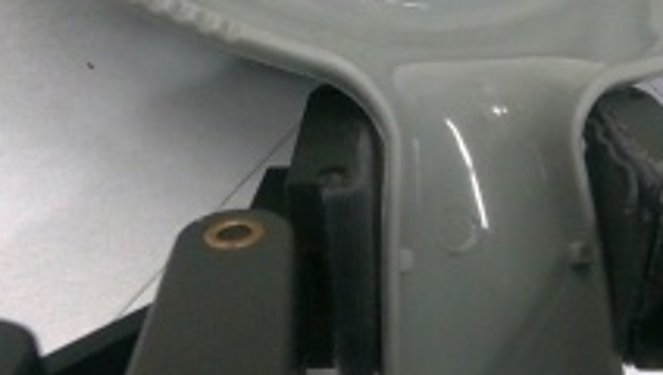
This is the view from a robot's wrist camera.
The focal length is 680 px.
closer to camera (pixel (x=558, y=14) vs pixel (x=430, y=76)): pixel (x=430, y=76)
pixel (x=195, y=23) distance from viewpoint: 8.9 cm
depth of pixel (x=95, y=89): 11.2 cm
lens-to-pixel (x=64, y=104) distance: 11.1 cm
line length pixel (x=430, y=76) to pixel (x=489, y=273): 3.1 cm
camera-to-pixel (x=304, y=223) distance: 8.0 cm
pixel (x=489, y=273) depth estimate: 8.5 cm
